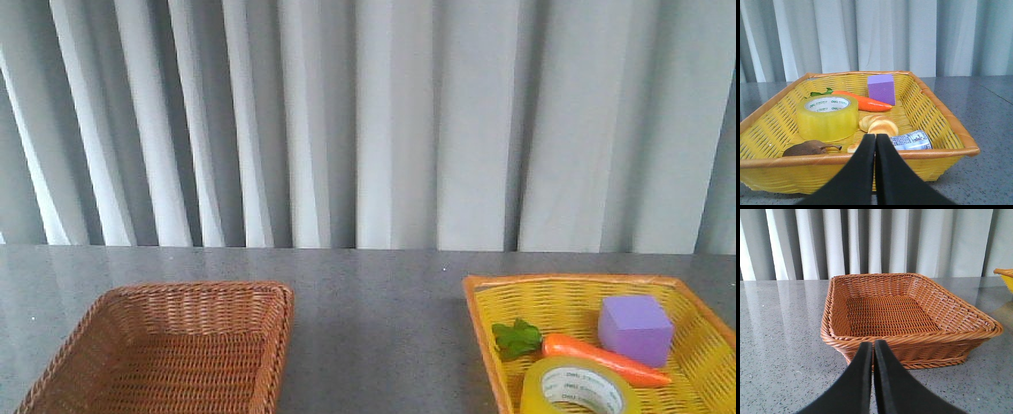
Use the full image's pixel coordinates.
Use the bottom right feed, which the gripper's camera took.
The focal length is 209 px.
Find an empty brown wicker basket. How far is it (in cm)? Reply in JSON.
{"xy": [910, 337], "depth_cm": 24.5}
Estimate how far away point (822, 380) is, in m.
0.27
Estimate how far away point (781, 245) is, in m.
0.69
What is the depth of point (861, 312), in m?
0.45
